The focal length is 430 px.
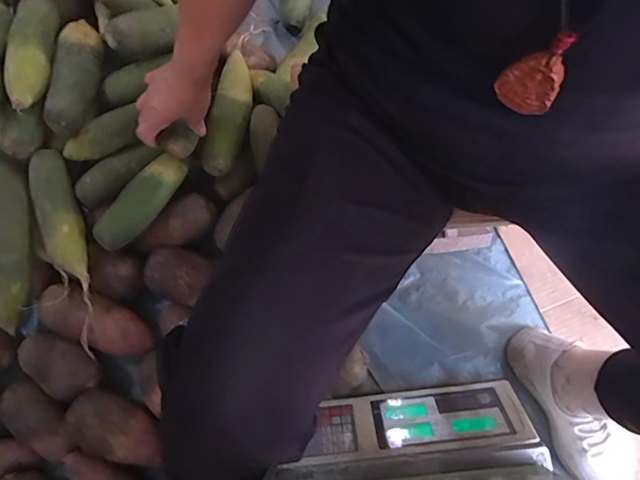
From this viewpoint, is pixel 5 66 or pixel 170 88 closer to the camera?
pixel 170 88

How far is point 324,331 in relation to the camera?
31.0 centimetres

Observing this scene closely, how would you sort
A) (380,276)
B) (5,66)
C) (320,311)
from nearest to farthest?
(320,311) < (380,276) < (5,66)

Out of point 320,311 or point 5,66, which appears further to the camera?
point 5,66

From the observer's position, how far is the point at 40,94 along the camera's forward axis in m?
0.61

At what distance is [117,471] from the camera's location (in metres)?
0.57

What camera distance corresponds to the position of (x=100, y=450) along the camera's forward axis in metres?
0.58

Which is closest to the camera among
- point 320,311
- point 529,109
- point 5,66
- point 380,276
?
point 529,109

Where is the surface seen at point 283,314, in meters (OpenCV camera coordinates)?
(-0.026, 0.053, 0.305)

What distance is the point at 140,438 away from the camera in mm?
574

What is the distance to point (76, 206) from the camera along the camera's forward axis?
629mm

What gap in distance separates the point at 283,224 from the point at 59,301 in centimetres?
43.9

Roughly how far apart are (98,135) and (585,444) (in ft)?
2.58

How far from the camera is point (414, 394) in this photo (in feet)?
2.06

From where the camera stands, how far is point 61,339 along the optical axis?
629 millimetres

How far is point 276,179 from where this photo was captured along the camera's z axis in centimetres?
37.8

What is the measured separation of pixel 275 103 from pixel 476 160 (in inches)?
16.26

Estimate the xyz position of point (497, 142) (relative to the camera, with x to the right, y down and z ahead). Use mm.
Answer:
(134, -73, 327)

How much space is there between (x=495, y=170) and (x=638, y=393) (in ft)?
0.82

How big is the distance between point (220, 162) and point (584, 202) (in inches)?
17.96

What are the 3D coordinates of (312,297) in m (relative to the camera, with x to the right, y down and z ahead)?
(-0.005, 0.041, 0.315)

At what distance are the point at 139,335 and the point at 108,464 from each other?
16.9 cm

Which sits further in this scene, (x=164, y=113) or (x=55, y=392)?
(x=55, y=392)
